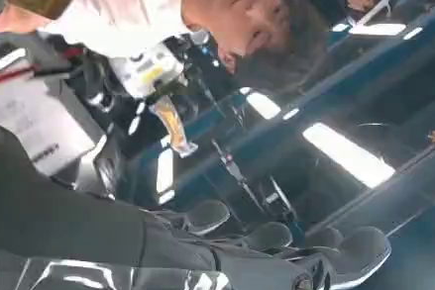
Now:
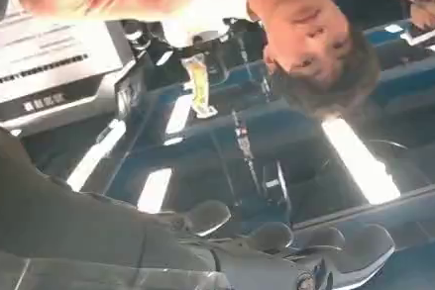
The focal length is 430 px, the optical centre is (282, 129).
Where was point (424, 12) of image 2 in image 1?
out of view
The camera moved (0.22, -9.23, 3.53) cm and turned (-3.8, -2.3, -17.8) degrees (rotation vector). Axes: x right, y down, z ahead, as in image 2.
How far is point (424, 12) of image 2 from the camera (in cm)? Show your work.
In image 1: out of view, so can't triangulate
Estimated depth ~ 208.8 cm
